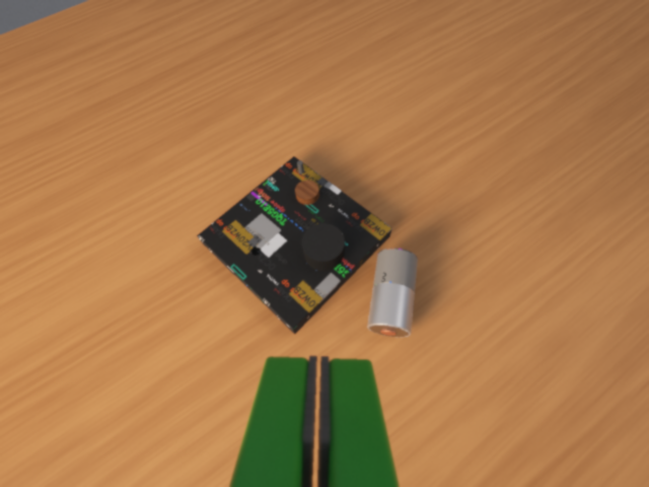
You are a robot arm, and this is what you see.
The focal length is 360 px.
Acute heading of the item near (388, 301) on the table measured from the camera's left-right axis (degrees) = 79
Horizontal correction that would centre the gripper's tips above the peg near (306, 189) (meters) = 0.14
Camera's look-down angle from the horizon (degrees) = 62
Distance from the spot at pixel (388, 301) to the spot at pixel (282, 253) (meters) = 0.08
